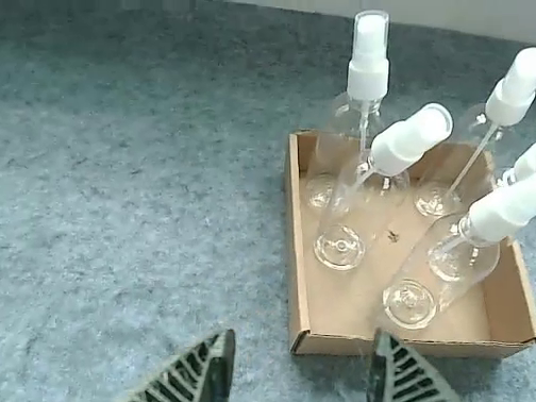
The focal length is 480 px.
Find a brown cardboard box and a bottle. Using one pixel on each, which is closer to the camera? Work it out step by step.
Brown cardboard box: pixel (491, 322), depth ≈ 33.7 cm
Bottle: pixel (354, 218), depth ≈ 30.2 cm
Compare the depths: 30.2 < 33.7
Answer: bottle
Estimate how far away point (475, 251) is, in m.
0.254
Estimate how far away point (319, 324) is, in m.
0.325
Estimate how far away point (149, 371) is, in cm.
29.6
